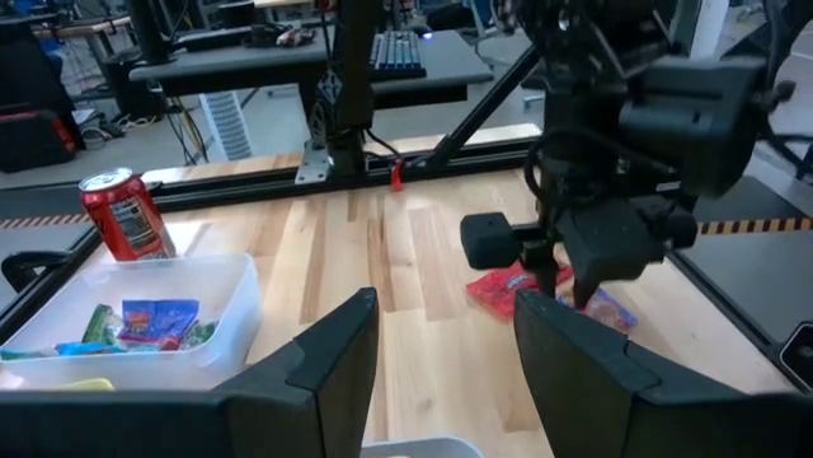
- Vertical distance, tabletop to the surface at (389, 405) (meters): 0.000
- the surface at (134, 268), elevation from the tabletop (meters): 0.057
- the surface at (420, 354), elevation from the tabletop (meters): 0.000
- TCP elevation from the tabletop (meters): 0.228
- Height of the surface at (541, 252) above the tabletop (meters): 0.088
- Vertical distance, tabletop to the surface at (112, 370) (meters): 0.052
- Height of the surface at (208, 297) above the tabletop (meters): 0.024
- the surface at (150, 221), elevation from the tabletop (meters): 0.066
